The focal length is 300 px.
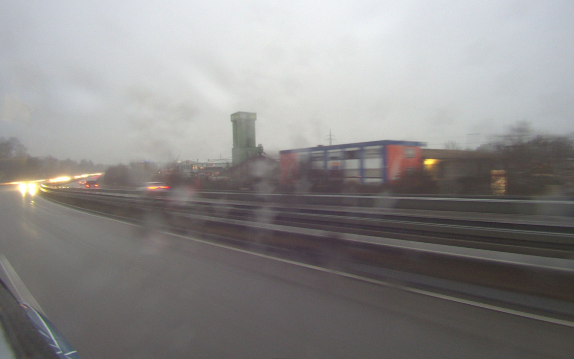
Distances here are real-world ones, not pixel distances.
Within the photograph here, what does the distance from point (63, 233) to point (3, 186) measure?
21.3ft

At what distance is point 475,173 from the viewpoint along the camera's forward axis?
1766 cm

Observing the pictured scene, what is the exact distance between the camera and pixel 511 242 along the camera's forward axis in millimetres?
4325

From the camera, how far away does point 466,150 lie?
1851 cm

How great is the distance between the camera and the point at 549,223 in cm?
461

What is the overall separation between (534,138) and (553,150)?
878 inches

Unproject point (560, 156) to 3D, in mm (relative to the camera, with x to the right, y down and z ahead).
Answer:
(15056, -1157, 16137)

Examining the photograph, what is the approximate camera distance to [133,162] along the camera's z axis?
7788cm

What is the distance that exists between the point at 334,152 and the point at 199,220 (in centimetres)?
4232

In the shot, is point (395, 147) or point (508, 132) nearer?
point (508, 132)

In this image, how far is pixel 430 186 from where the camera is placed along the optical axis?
18.7 metres

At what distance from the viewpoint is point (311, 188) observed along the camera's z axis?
23960mm

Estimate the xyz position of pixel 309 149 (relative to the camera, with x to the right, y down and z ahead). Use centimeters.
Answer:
(511, -538, 5646)

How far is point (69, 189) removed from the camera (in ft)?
80.4

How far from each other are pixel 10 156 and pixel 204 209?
242 inches

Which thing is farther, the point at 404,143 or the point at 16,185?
the point at 404,143

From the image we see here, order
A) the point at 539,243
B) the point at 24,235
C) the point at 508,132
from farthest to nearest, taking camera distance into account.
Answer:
the point at 508,132
the point at 24,235
the point at 539,243

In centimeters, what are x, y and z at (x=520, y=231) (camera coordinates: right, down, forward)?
(342, 74, 429)

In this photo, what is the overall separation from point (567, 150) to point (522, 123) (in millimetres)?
22659

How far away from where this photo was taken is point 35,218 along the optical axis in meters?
13.2

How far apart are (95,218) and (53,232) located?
4395mm

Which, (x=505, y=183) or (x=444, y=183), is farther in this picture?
(x=444, y=183)

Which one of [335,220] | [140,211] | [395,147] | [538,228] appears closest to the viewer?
[538,228]
